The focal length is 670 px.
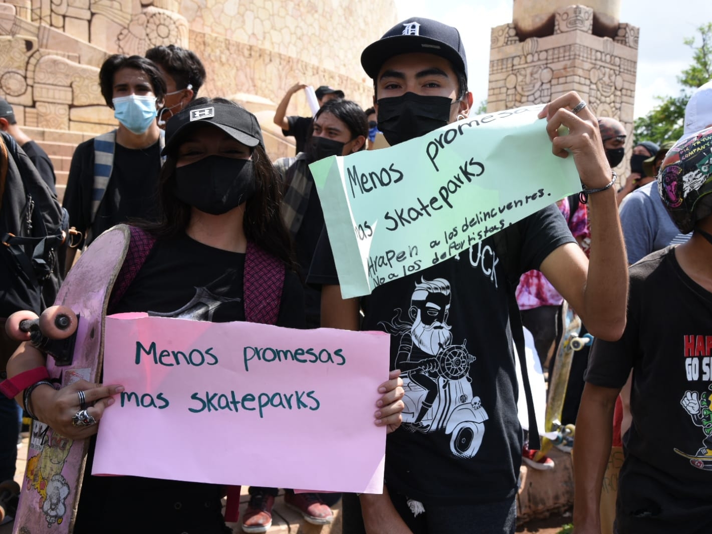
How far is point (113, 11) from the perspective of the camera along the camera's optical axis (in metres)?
12.8

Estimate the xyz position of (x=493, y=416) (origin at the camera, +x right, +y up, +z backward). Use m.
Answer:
(0.34, -0.37, -1.66)

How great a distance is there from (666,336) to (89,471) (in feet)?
5.24

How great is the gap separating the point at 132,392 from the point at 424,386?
72 cm

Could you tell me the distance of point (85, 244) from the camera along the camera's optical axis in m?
3.47

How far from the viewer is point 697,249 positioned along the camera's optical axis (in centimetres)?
189

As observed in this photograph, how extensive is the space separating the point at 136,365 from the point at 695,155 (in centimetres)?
156

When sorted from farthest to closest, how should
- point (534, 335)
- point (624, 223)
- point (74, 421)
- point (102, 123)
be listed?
point (102, 123), point (534, 335), point (624, 223), point (74, 421)

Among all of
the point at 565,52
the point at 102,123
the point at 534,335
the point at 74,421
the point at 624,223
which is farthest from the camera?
the point at 565,52

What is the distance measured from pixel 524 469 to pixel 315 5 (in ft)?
66.3

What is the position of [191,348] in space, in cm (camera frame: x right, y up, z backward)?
(-41, -20, -167)

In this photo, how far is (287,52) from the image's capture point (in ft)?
67.0

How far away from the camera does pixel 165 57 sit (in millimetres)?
4057

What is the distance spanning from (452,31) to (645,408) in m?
1.16

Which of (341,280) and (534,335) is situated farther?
(534,335)

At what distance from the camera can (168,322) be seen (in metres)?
1.65

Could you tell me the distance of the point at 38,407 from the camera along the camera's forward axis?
1.60 metres

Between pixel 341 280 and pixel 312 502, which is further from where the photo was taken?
pixel 312 502

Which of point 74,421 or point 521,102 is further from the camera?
point 521,102

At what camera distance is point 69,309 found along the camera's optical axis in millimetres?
1618

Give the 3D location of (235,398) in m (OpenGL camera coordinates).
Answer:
(-0.30, -0.33, -1.68)

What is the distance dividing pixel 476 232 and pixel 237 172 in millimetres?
700

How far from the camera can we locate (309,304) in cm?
332
